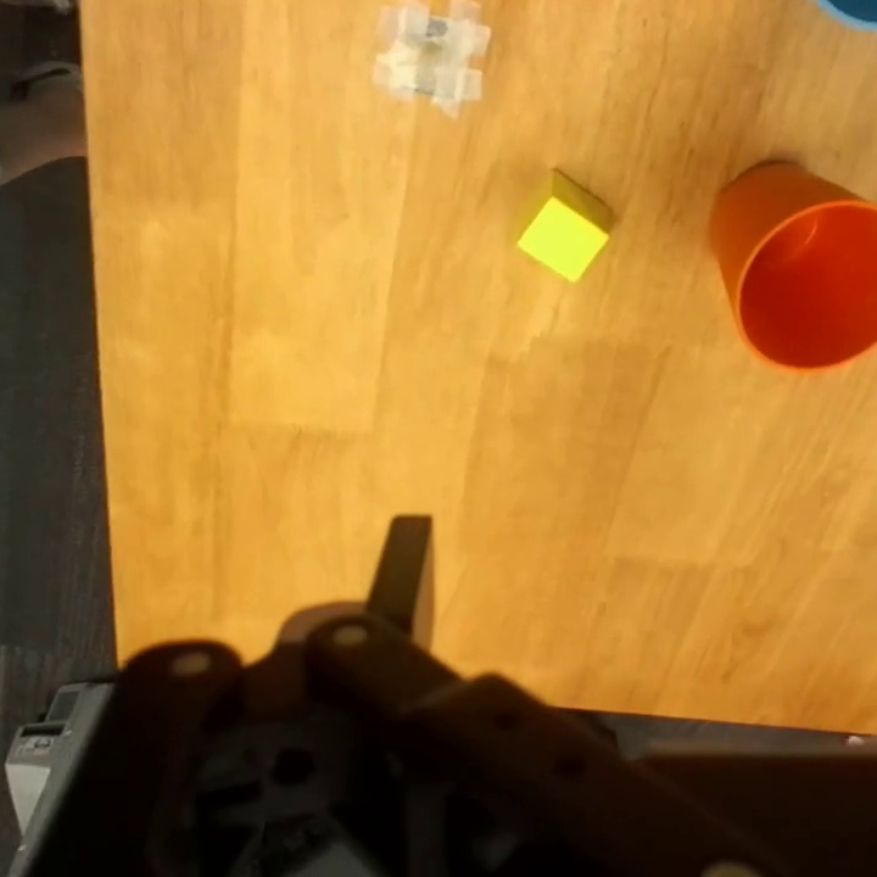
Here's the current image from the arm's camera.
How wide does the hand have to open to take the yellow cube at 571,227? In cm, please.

3.4

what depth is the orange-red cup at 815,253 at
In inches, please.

17.1

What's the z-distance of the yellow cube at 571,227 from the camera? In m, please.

0.407

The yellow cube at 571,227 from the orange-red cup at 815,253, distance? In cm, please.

12.4

